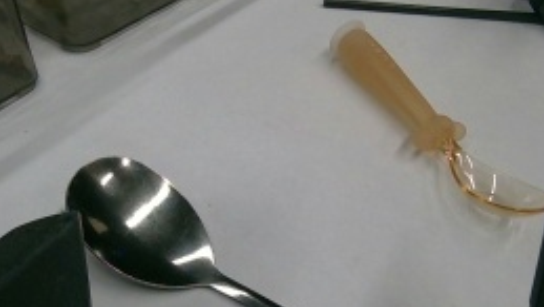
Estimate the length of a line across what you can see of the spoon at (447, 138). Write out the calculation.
Real size ≈ 12.3 cm
Endpoints: (335, 37), (530, 213)
Apparent size = sqrt((530 - 335)^2 + (213 - 37)^2) = 263 px
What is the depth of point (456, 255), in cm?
16.5
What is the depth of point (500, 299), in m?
0.155
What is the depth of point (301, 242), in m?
0.160
